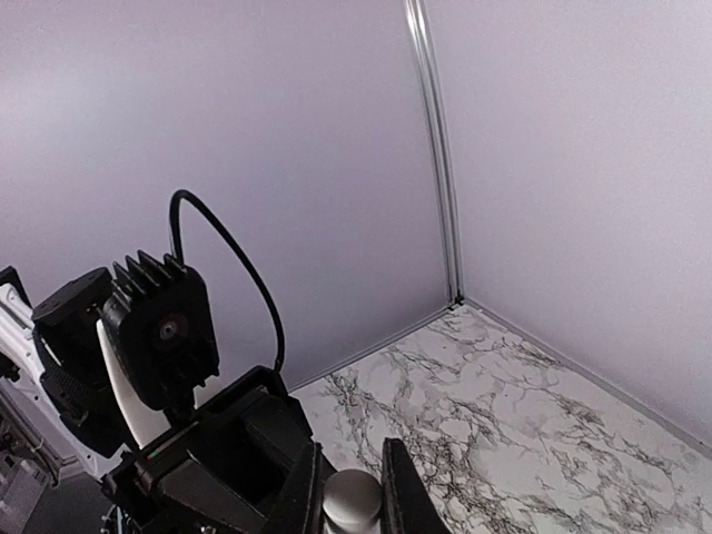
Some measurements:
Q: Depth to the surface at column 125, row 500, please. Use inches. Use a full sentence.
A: The range from the camera to the surface at column 125, row 500 is 4.7 in.
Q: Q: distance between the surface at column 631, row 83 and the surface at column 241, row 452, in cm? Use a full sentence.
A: Going straight from the surface at column 631, row 83 to the surface at column 241, row 452 covers 57.4 cm.
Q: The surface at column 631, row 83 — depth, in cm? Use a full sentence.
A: In camera coordinates, the surface at column 631, row 83 has a depth of 37.0 cm.
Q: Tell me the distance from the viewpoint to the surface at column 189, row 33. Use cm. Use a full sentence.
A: The estimated depth of the surface at column 189, row 33 from the camera is 51.3 cm.
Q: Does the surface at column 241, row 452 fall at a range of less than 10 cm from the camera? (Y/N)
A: N
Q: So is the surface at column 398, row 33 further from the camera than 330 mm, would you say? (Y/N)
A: Y
